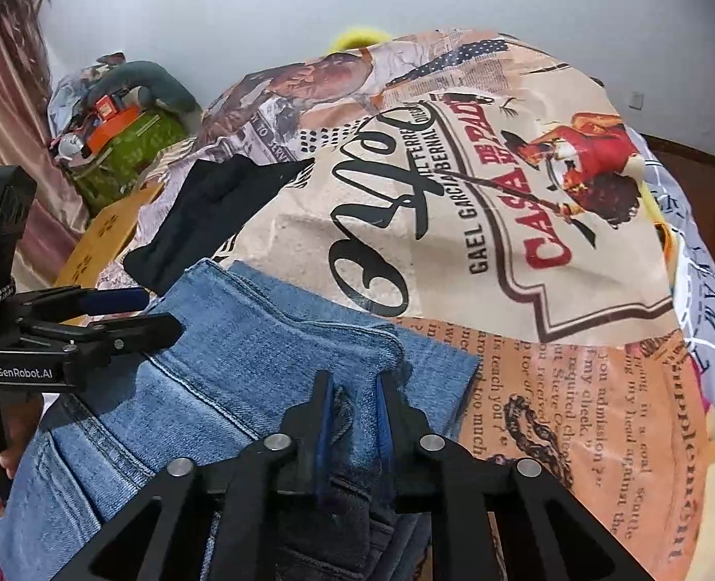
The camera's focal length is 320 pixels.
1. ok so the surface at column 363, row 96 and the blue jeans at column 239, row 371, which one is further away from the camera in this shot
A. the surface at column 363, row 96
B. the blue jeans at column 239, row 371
A
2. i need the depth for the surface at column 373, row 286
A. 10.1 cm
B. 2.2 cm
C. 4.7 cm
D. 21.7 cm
D
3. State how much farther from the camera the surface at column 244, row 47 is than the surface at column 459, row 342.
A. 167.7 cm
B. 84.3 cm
B
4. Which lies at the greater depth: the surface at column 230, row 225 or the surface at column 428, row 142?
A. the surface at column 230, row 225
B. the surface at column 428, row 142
A
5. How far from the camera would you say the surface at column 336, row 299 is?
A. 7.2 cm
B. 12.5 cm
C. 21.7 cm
C
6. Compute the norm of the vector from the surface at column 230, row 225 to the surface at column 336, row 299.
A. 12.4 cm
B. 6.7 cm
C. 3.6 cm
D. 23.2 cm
D
